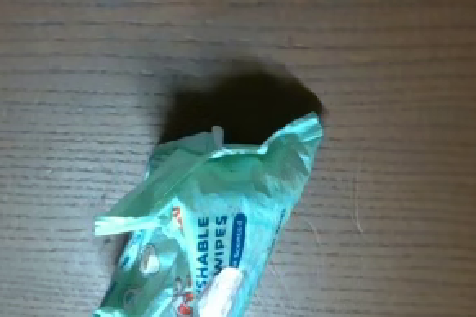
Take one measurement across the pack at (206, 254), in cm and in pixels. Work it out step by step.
Physical size ≈ 5.5 cm
Endpoints: (111, 208), (259, 279)
Apparent size = sqrt((259 - 111)^2 + (279 - 208)^2) = 164 px
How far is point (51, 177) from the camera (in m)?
0.204
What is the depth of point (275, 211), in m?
0.169
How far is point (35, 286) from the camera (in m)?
0.229
